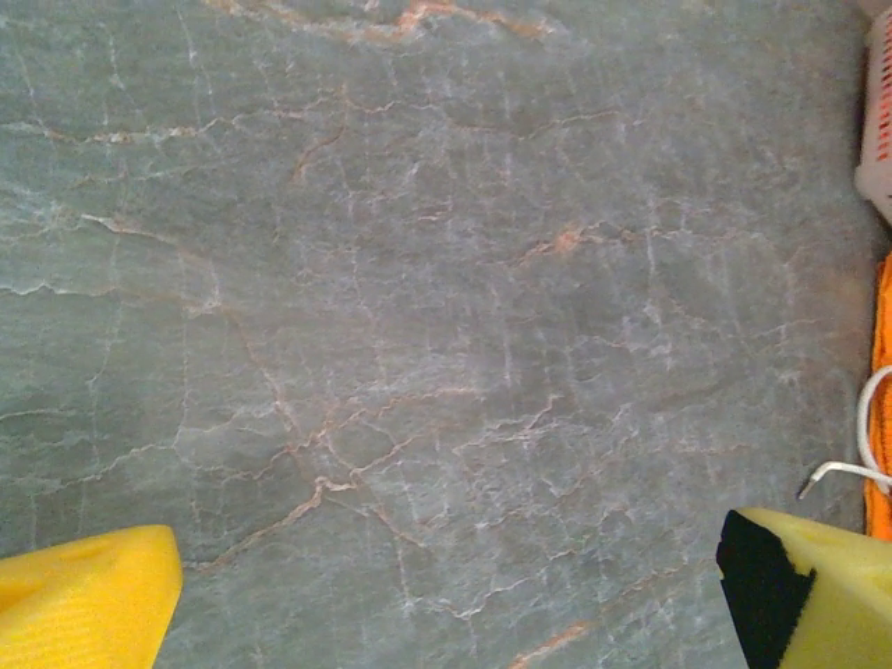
Is the white drawstring leftwards compared to the claw? Answer in JSON. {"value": false}
Distance the end effector must still advance to draw even with the white drawstring? (in millimeters) Answer in JSON. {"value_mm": 236}
